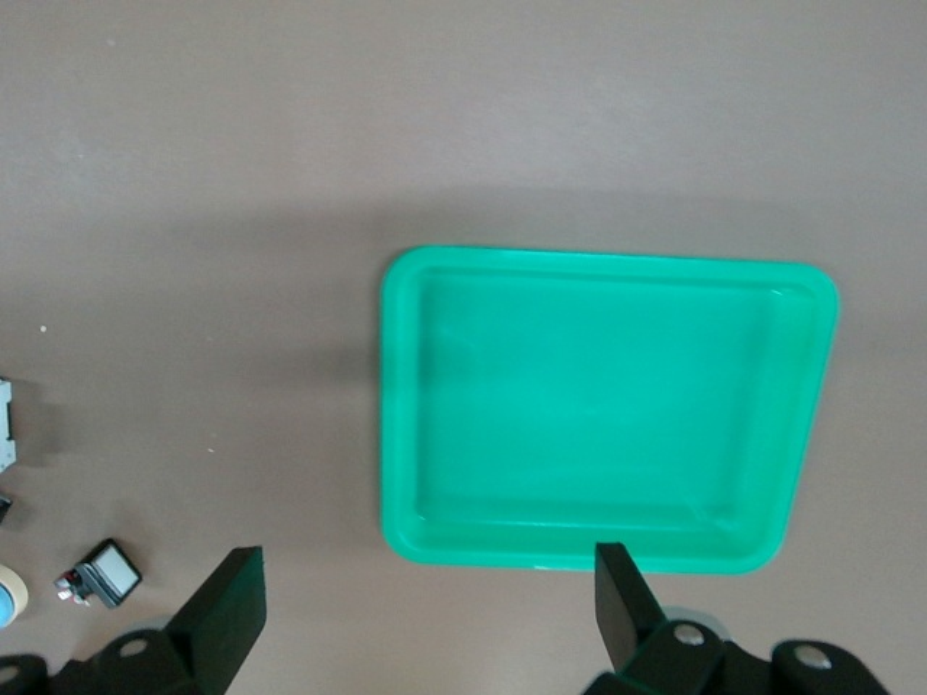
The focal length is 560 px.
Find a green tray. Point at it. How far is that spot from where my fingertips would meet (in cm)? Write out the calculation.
Where the fingertips would meet: at (430, 553), depth ≈ 16.4 cm
Green tray: at (581, 398), depth ≈ 45.4 cm
Ahead = object depth - fingertip depth = 45.4 - 16.4 = 29.0 cm
Right of the fingertips ≈ 10.3 cm
Down from the fingertips ≈ -2.0 cm
Distance = √(ahead² + right² + down²) = √(29.0² + 10.3² + (-2.0)²) = 30.8 cm
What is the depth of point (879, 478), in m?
0.473
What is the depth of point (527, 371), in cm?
44.7
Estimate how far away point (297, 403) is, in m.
0.454
